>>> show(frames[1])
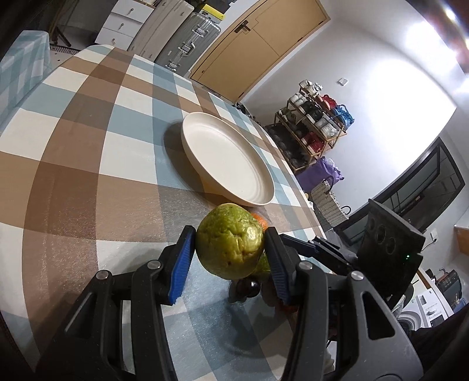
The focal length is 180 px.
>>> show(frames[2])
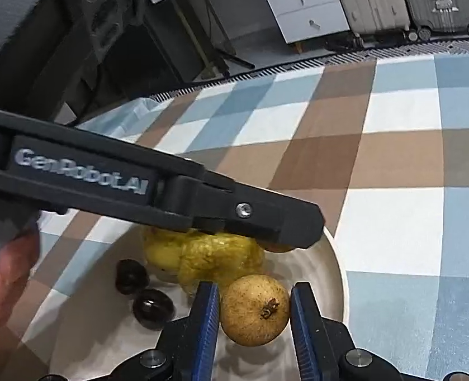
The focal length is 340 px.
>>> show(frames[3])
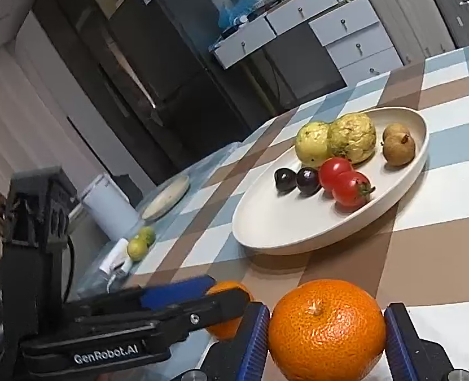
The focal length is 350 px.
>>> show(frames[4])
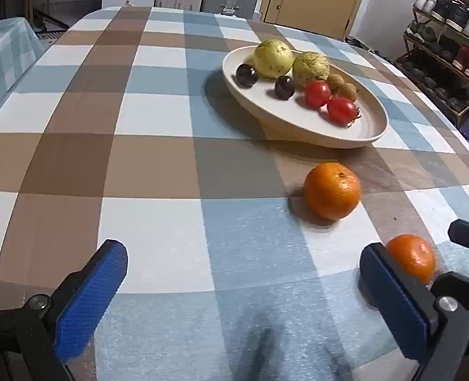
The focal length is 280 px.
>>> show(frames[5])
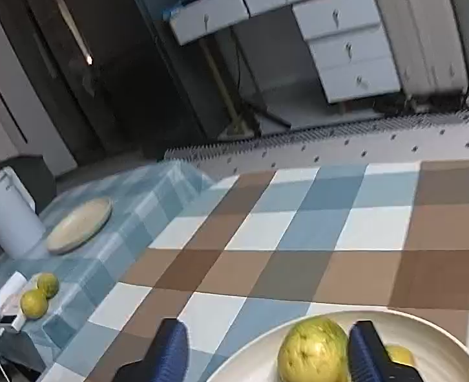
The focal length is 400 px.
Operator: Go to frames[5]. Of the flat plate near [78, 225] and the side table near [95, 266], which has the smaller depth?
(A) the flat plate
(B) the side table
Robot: (B)
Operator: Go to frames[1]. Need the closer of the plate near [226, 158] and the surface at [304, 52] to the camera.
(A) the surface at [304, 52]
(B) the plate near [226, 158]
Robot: (B)
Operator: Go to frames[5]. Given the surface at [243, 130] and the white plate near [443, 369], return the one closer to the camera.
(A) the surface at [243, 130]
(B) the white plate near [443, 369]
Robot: (B)
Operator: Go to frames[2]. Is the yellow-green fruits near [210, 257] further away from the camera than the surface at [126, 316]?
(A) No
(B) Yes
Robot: (A)
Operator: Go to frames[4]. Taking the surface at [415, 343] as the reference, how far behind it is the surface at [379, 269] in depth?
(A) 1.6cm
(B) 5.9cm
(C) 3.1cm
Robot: (C)
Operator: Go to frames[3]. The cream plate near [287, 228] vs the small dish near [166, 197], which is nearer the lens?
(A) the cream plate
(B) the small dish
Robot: (A)
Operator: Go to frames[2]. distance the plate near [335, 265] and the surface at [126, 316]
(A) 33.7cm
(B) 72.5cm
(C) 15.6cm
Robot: (C)
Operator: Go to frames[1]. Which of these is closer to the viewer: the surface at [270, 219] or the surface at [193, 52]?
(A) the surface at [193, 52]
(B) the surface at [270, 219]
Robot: (B)
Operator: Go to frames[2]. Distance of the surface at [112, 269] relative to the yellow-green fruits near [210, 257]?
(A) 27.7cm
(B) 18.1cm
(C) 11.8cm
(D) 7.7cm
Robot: (C)
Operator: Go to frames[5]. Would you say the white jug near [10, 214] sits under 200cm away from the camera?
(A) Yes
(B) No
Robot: (A)
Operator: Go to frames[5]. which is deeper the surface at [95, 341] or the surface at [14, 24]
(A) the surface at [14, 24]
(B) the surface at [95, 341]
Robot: (A)
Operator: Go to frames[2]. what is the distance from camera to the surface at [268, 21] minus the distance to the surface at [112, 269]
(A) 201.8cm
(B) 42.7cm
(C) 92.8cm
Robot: (A)
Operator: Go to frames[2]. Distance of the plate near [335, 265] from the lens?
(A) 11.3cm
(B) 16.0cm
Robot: (B)
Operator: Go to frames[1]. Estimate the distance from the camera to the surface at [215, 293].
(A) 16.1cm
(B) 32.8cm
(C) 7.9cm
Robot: (A)
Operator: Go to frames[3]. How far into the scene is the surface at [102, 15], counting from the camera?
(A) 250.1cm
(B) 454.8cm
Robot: (A)
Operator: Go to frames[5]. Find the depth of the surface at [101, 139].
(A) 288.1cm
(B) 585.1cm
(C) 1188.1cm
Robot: (A)
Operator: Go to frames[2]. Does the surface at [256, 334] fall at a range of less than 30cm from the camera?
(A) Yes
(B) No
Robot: (A)
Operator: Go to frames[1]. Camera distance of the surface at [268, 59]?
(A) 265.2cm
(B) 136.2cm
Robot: (A)
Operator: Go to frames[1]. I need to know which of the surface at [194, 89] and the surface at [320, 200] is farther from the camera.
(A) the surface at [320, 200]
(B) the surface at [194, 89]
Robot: (A)
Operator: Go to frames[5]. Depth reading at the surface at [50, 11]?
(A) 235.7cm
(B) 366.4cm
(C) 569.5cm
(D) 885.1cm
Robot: (A)
